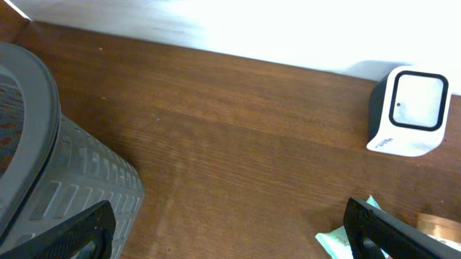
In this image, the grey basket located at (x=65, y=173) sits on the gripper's left.
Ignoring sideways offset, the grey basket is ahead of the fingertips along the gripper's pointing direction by 7.8cm.
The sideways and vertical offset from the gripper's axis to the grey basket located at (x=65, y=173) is 13.0cm left and 3.8cm down.
